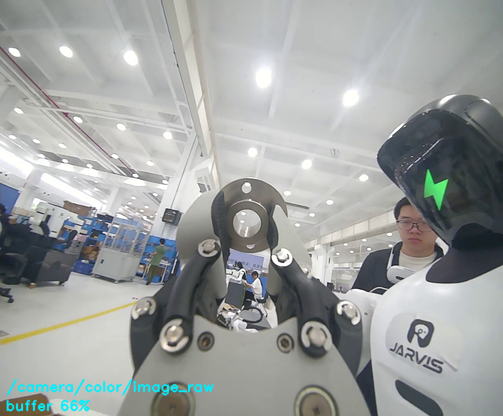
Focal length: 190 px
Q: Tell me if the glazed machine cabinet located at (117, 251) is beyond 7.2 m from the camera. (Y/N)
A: N
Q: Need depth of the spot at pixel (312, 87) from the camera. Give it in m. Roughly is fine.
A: Depth: 4.0 m.
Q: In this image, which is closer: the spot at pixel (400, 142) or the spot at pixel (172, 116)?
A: The spot at pixel (400, 142) sits closer.
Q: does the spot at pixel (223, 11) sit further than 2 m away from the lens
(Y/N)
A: Y
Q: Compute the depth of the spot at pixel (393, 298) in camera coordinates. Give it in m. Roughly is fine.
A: Estimated at 0.3 m.
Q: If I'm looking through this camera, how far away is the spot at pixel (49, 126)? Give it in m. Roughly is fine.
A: It's 6.1 m away.
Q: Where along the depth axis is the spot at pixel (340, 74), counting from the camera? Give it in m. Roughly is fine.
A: About 3.6 m.
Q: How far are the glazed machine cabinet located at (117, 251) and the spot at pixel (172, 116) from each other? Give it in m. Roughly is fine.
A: 4.2 m
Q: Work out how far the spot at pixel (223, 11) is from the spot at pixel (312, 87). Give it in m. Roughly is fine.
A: About 2.2 m.
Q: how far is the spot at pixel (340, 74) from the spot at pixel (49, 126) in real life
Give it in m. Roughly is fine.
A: Approximately 9.2 m.
